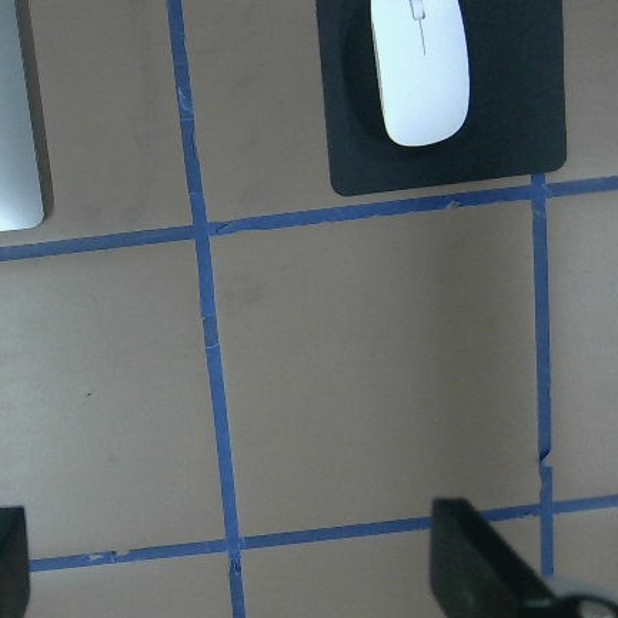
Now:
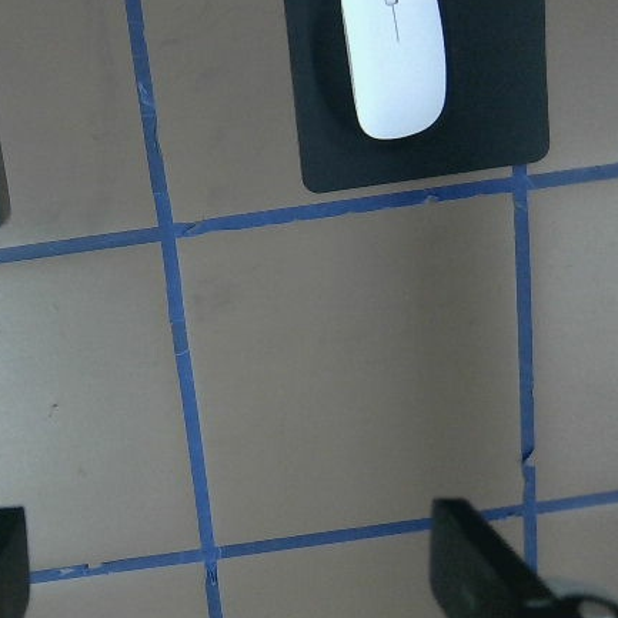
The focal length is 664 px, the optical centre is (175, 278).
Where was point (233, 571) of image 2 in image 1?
[256, 562]
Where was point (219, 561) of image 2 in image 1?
[242, 552]
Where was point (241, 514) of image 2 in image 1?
[265, 506]
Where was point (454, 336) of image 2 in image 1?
[474, 336]
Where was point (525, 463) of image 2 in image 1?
[542, 463]
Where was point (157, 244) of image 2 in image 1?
[191, 242]
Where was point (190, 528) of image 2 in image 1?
[215, 519]
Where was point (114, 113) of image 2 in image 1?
[155, 117]
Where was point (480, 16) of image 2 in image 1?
[502, 32]
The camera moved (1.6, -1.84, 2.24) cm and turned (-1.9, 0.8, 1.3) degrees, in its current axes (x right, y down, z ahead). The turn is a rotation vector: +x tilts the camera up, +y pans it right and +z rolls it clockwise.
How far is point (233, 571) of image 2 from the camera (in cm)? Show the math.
In image 1: (256, 562)
Lens distortion: small
Without the rotation = (256, 562) rotated by (1.9, -0.8, -1.3) degrees = (252, 534)
Disparity in y = 534 - 571 = -37 px
Pixels from centre = 534 - 278 = 256 px
Depth = (focal length * move down - pixels from centre * move ahead) / disparity = (664 * (-1.84) - 256 * 2.24) / (-37) = (-1221.76 - 573.44) / (-37) = -1795.2 / (-37) = 48.5 cm
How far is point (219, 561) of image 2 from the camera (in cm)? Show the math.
In image 1: (242, 552)
Lens distortion: small
Without the rotation = (242, 552) rotated by (1.9, -0.8, -1.3) degrees = (238, 525)
Disparity in y = 525 - 561 = -36 px
Pixels from centre = 525 - 278 = 247 px
Depth = (focal length * move down - pixels from centre * move ahead) / disparity = (664 * (-1.84) - 247 * 2.24) / (-36) = (-1221.76 - 553.28) / (-36) = -1775.04 / (-36) = 49.3 cm
